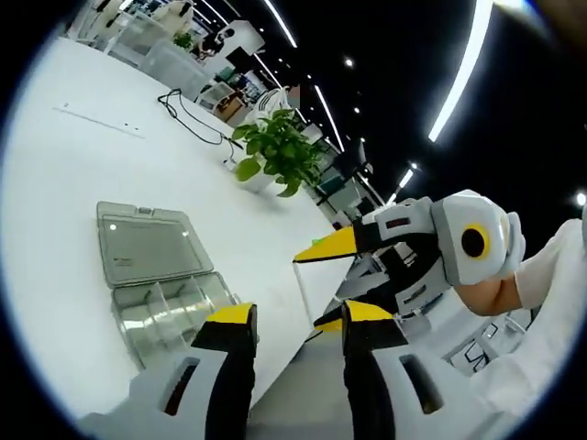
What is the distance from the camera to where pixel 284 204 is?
94.1 centimetres

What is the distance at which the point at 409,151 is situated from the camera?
360.6cm

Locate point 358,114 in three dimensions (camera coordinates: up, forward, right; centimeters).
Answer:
(264.0, 419.9, 151.9)

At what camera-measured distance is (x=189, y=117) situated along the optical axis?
2.093ft

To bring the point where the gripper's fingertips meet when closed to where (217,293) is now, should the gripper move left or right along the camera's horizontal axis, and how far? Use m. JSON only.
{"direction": "left", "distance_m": 0.115}

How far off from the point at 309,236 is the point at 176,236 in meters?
0.725

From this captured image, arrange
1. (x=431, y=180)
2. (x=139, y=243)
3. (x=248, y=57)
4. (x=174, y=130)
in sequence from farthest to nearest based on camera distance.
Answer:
1. (x=431, y=180)
2. (x=248, y=57)
3. (x=174, y=130)
4. (x=139, y=243)

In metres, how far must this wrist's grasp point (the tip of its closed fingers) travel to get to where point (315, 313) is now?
0.401

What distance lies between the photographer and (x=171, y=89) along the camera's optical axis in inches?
27.57

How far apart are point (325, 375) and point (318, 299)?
12.23 inches

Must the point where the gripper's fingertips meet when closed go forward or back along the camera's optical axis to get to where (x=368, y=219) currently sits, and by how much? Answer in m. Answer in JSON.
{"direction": "forward", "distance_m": 0.027}

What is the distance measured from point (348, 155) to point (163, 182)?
2.055 metres

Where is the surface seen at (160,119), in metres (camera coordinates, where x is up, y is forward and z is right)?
(0.307, 0.426, -0.427)

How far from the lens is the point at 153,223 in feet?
0.722

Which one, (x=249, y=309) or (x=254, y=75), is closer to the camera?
(x=249, y=309)

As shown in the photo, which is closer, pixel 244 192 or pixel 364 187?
pixel 244 192

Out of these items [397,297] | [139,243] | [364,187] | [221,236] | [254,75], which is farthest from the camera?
[364,187]

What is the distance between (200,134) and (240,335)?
757 mm

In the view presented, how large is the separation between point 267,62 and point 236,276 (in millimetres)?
6118

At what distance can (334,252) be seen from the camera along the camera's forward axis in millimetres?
134

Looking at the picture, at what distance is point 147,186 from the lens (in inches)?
10.54

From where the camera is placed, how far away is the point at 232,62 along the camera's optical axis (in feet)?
8.392

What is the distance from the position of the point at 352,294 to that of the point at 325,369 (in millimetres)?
1000

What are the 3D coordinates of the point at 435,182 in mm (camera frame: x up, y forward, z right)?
(802, 3477, 3070)

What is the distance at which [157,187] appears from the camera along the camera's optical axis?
0.954 feet

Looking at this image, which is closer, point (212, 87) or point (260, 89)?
point (212, 87)

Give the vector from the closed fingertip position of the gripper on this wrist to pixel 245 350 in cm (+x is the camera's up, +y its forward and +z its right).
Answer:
(0.3, -5.1, -2.6)
